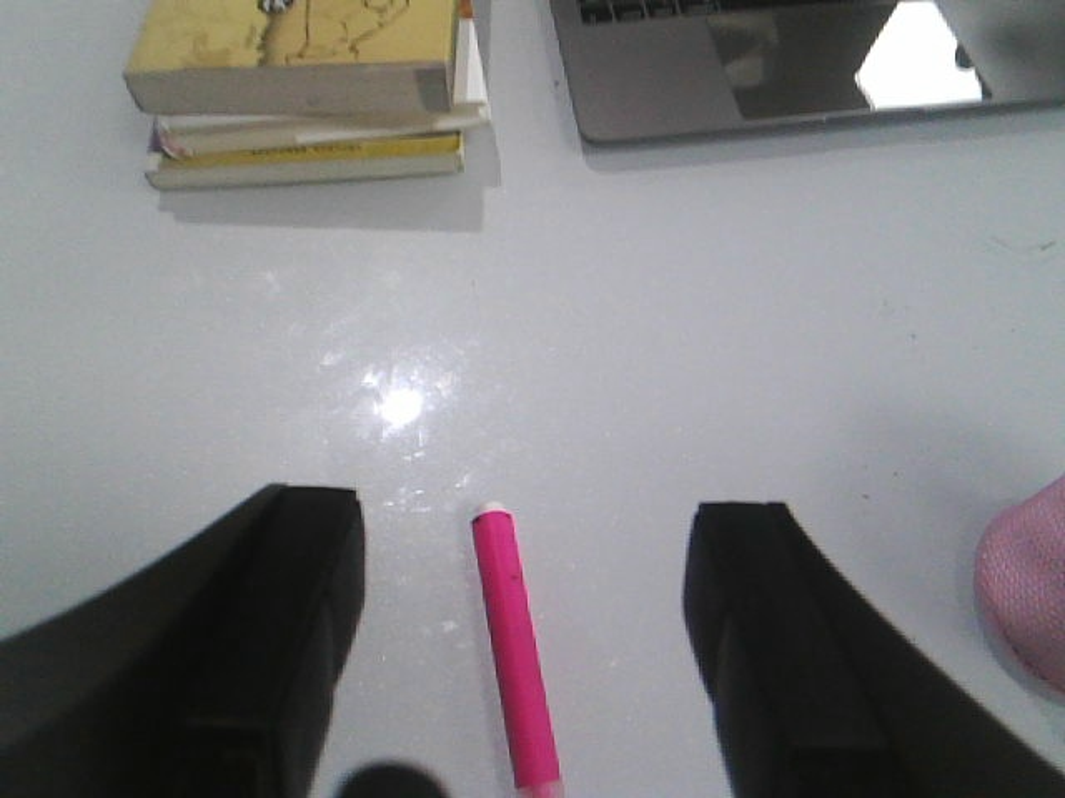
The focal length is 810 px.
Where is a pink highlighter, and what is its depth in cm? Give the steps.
Location: (523, 697)
Endpoints: (494, 655), (537, 648)
Apparent span = √((537 − 494)² + (655 − 648)²) = 44 px
True span ≈ 1.5 cm
Depth = focal length × true span ÷ apparent span = 810 × 1.5 ÷ 44 = 27.6 cm
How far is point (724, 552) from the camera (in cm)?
9.9
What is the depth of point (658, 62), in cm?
44.5
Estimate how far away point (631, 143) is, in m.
0.43
